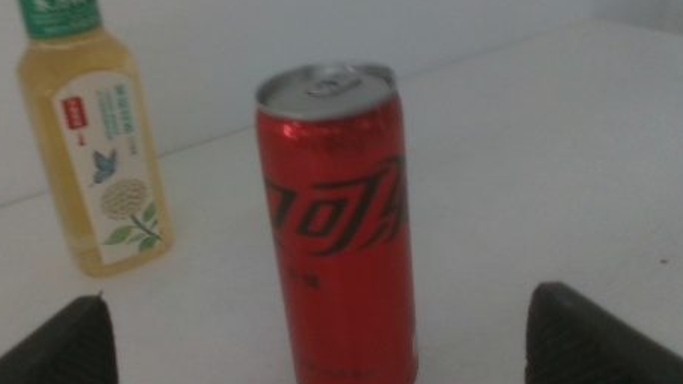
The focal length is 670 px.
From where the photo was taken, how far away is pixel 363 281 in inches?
9.88

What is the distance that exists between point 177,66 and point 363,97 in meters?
0.351

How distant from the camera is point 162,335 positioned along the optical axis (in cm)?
35.5

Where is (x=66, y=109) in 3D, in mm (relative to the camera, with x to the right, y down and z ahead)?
(-145, -43, 350)

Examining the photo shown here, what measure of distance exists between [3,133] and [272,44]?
0.227 metres

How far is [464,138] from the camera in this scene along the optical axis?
515mm

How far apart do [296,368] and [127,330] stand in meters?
0.116

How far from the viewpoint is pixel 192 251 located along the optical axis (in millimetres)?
421

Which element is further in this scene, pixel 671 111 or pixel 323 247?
pixel 671 111

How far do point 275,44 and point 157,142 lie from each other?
132 mm

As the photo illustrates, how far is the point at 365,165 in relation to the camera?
8.76 inches

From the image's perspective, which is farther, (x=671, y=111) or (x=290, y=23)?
(x=290, y=23)

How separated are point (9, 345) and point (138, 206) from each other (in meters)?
0.100

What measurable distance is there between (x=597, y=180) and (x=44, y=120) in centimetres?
33.7

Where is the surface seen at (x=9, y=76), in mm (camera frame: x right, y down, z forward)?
(-237, -82, 470)

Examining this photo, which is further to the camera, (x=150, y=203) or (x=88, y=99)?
(x=150, y=203)

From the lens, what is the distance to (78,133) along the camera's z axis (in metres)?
0.357

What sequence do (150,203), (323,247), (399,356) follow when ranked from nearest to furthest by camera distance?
(323,247)
(399,356)
(150,203)

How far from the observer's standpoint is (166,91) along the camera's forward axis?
1.783 ft

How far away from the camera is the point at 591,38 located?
677 mm

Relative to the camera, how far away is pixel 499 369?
31.5cm

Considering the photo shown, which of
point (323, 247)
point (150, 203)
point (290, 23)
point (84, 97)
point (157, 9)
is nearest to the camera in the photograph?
point (323, 247)

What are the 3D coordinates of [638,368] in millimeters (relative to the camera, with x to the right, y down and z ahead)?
(37, 22, 89)
